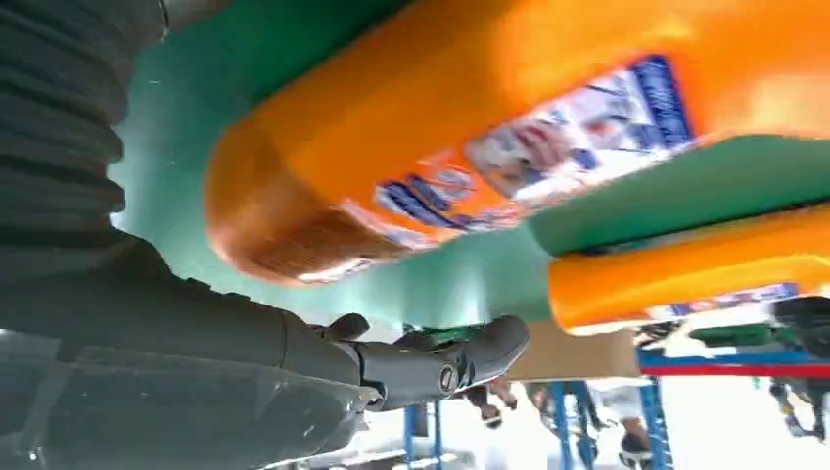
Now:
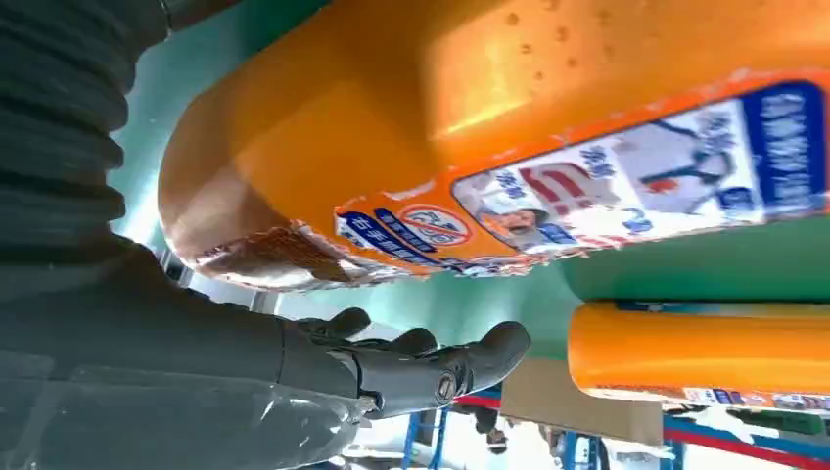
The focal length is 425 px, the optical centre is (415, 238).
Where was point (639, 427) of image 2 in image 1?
[613, 364]
